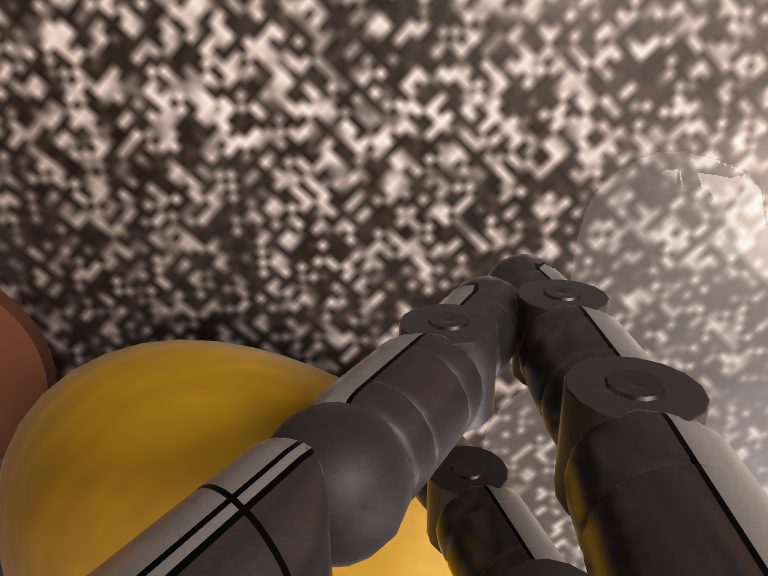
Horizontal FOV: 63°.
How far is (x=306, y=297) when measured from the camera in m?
0.17

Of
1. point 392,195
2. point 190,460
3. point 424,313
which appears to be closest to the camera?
point 424,313

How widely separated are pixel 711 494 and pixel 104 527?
0.12m

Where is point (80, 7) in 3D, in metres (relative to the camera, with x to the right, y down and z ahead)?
(-0.070, -0.065, 0.143)

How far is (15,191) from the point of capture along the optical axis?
0.521ft

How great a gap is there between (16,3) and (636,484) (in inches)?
6.31

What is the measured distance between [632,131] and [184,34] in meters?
0.11

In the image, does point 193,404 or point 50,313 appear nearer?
point 193,404

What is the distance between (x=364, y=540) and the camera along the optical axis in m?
0.07

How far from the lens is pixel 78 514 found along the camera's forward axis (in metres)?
0.14

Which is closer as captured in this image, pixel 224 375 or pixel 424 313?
pixel 424 313

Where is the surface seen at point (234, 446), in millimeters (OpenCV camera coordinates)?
(-34, 36, 143)

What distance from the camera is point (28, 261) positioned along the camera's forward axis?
6.52 inches

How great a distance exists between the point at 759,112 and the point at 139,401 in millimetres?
163

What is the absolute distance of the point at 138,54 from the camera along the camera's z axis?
14.7 cm

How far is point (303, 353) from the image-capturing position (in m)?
0.18

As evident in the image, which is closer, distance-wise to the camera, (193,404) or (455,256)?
(193,404)

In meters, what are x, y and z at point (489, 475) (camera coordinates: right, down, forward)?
(0.021, 0.037, 0.122)

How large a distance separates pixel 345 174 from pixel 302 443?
0.330 feet

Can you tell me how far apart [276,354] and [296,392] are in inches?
0.49

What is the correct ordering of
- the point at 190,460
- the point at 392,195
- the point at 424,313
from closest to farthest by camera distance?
the point at 424,313
the point at 190,460
the point at 392,195

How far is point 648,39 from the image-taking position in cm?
14.7

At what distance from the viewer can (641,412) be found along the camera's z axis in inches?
2.88
